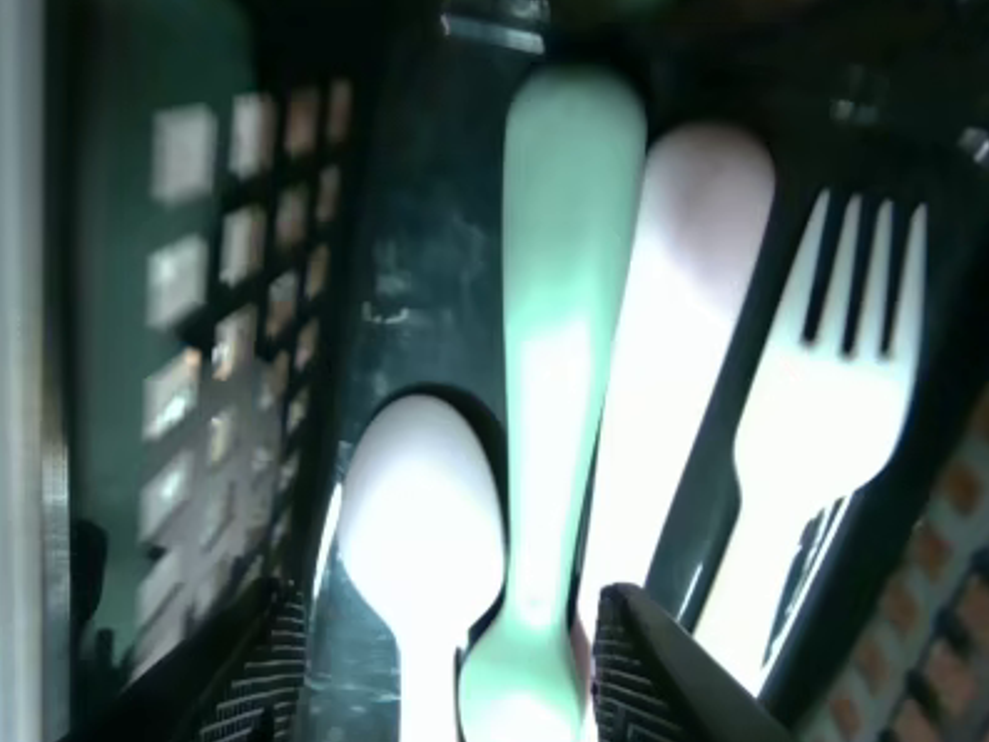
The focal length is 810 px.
How would the gripper need to translate, in its own coordinates, for its tips to touch the white plastic fork at column 830, row 389? right 65 mm, up 8 mm and forward 49 mm
How much more must the gripper move forward for its fingers to be level with the white utensil at column 419, row 514? 54 mm
Within 10 mm, is the end effector aimed at the white utensil at column 419, row 514? nope
